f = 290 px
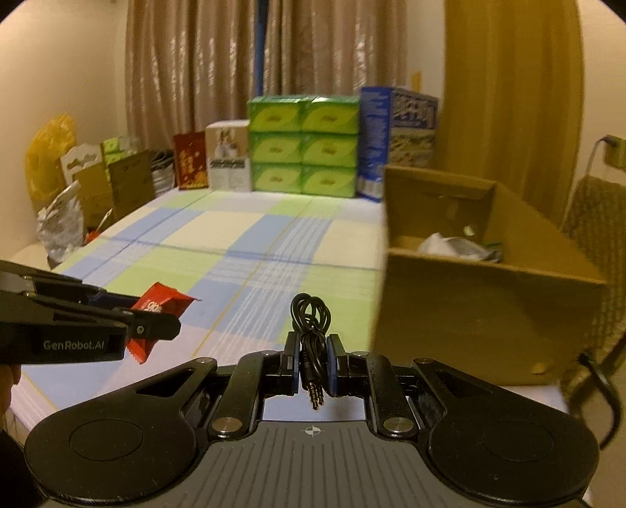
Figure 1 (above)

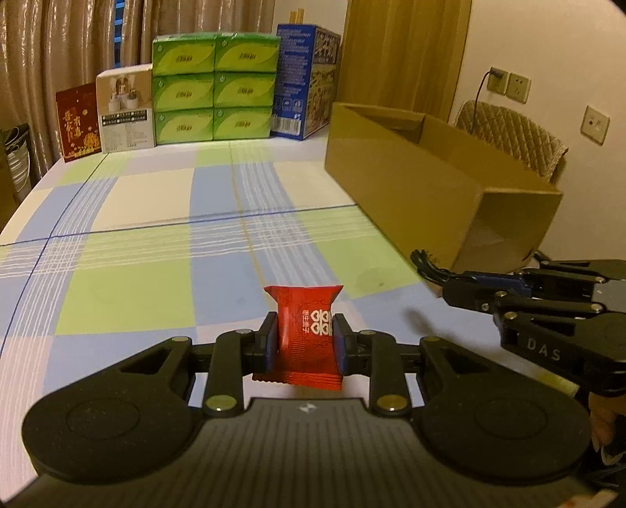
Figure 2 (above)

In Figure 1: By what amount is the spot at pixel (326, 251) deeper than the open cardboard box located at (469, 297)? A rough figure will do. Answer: Around 27 centimetres, I think.
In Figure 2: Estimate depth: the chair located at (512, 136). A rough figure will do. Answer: Looks like 64 centimetres.
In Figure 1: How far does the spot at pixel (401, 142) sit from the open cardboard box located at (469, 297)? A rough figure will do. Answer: Just about 51 centimetres.
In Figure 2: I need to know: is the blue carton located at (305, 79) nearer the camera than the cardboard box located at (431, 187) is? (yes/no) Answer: no
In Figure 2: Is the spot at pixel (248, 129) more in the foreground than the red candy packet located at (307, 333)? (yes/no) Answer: no
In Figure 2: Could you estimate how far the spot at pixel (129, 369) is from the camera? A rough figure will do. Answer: Depth: 7 centimetres.
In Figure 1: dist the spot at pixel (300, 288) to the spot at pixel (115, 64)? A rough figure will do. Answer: It comes to 215 centimetres.
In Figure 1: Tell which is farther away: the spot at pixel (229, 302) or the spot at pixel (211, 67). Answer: It's the spot at pixel (211, 67).
